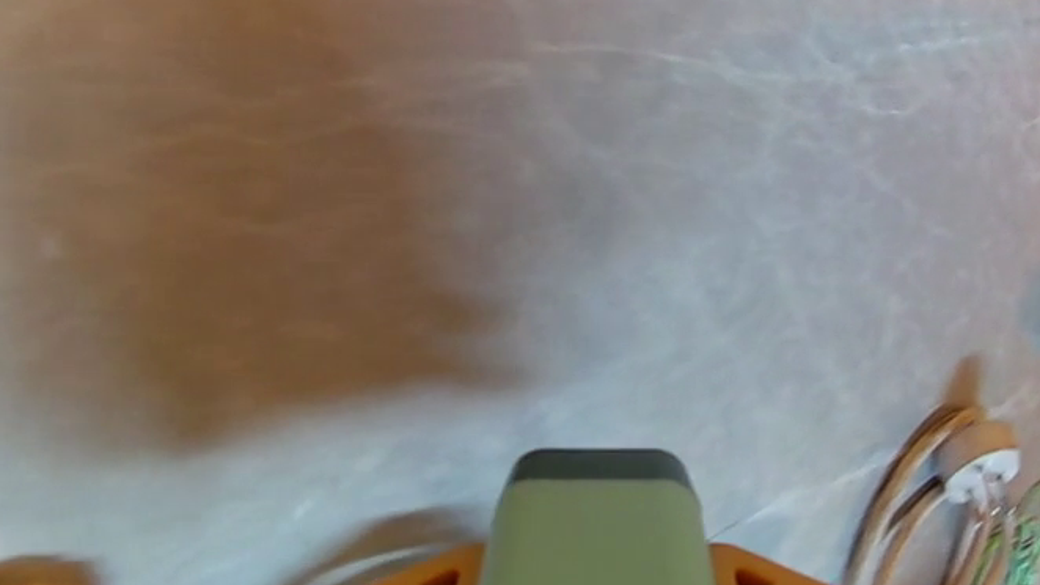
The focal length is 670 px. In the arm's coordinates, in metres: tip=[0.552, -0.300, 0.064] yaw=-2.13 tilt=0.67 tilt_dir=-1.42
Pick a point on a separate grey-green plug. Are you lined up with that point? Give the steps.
Separate grey-green plug: pixel (596, 565)
Spot straight below the gripper: (482, 463)
Error right in the picture ~ -0.015 m, after correcting for the viewing angle (in raw pixels, the point is right of the landing spot)
Error up in the picture ~ 0.016 m, after correcting for the viewing angle (in raw pixels, the point is below the landing spot)
Picture right, in the arm's axes = (cos(yaw), sin(yaw)) = (cos(-2.13), sin(-2.13)) = (-0.531, -0.848)
Picture up, in the arm's axes = (-sin(yaw), cos(yaw)) = (0.848, -0.531)
Move = error right * picture right + error up * picture up = -0.015 * (-0.531, -0.848) + 0.016 * (0.848, -0.531) = (0.022, 0.004) m
New position = tip + move = (0.552, -0.300) + (0.022, 0.004) = (0.574, -0.296) m
Length of the move = sqrt(0.022**2 + 0.004**2) = 0.022 m
Lined up (within 0.02 m)? 0.022 >= 0.02, so no
